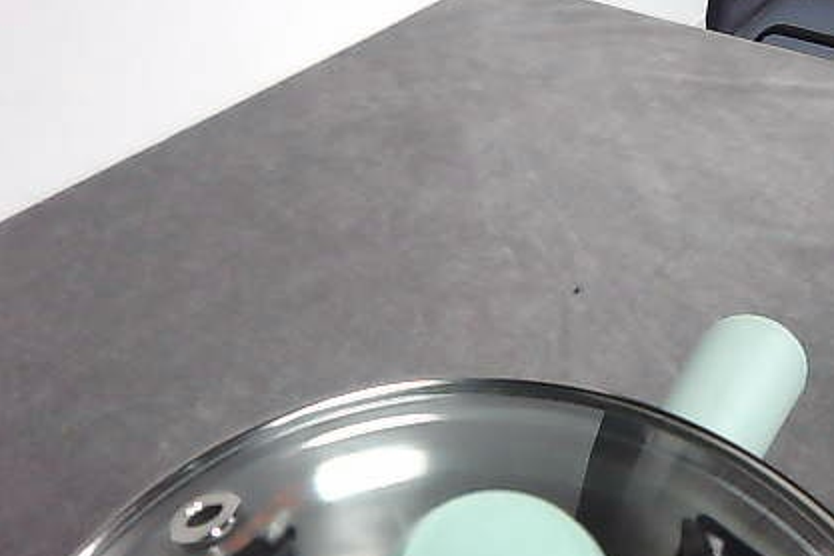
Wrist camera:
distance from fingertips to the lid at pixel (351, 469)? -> It's 0.078 m.
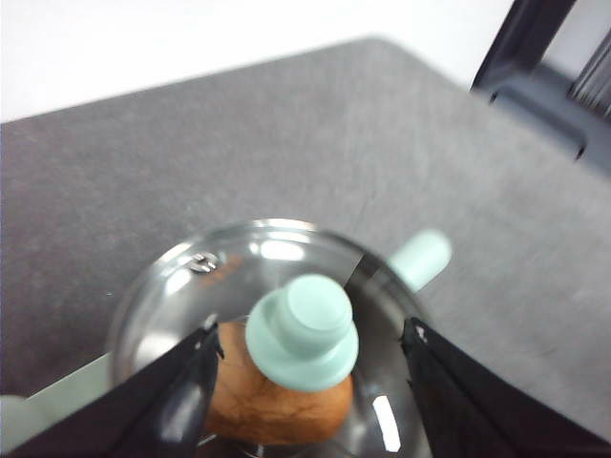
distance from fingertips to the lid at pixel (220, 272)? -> It's 0.121 m.
